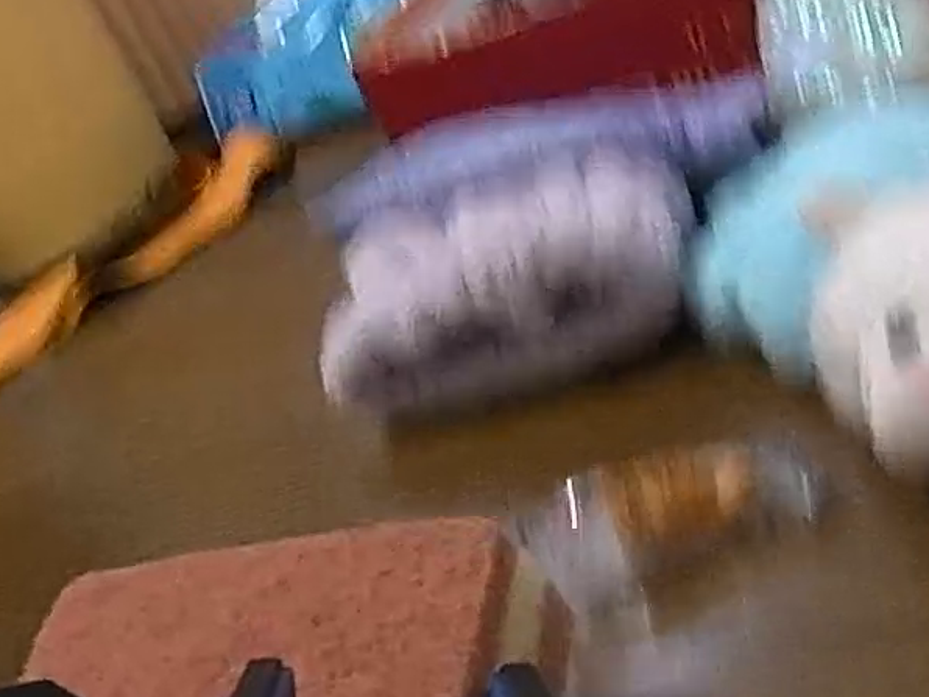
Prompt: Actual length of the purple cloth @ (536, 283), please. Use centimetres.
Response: about 10.3 cm

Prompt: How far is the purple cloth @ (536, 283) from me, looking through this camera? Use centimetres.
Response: about 28.5 cm

